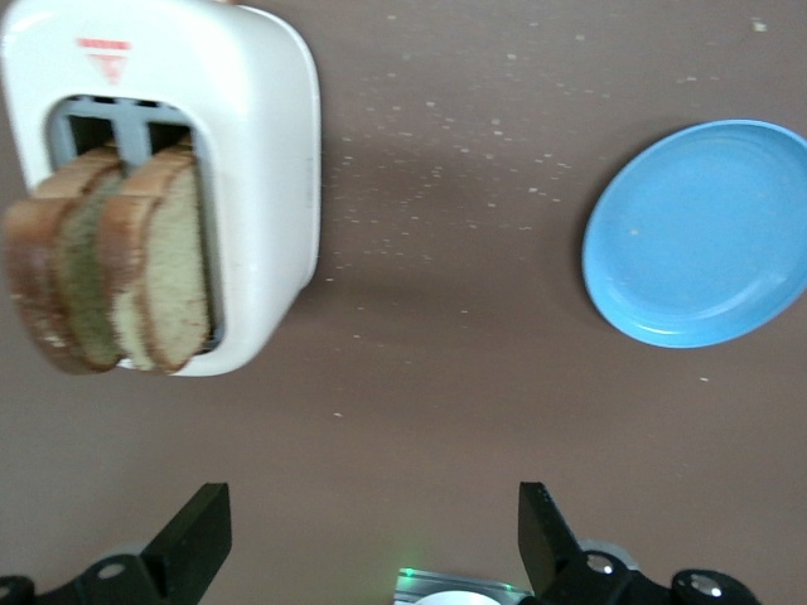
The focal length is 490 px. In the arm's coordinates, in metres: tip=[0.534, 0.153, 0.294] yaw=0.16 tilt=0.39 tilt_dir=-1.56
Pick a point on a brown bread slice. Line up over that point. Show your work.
Brown bread slice: pixel (48, 227)
Spot straight below the gripper: (415, 222)
Gap right in the picture ≈ -0.151 m
Gap up in the picture ≈ 0.067 m
Picture right, in the arm's axes = (cos(yaw), sin(yaw)) = (cos(0.16), sin(0.16)) = (0.987, 0.159)
Picture up, in the arm's axes = (-sin(yaw), cos(yaw)) = (-0.159, 0.987)
Move = gap right · picture right + gap up · picture up = -0.151 · (0.987, 0.159) + 0.067 · (-0.159, 0.987) = (-0.160, 0.042) m
New position = tip + move = (0.534, 0.153) + (-0.160, 0.042) = (0.374, 0.195) m
Length of the move = √((-0.160)² + 0.042²) = 0.165 m
Lined up before moving (within 0.02 m)? 0.165 ≥ 0.02, so no
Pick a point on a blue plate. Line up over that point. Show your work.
Blue plate: pixel (696, 240)
Spot straight below the gripper: (415, 222)
Gap right in the picture ≈ 0.243 m
Gap up in the picture ≈ -0.014 m
Picture right, in the arm's axes = (cos(yaw), sin(yaw)) = (cos(0.16), sin(0.16)) = (0.987, 0.159)
Picture up, in the arm's axes = (-sin(yaw), cos(yaw)) = (-0.159, 0.987)
Move = gap right · picture right + gap up · picture up = 0.243 · (0.987, 0.159) + (-0.014) · (-0.159, 0.987) = (0.242, 0.025) m
New position = tip + move = (0.534, 0.153) + (0.242, 0.025) = (0.776, 0.178) m
Length of the move = √(0.242² + 0.025²) = 0.243 m
Lined up before moving (within 0.02 m)? 0.243 ≥ 0.02, so no
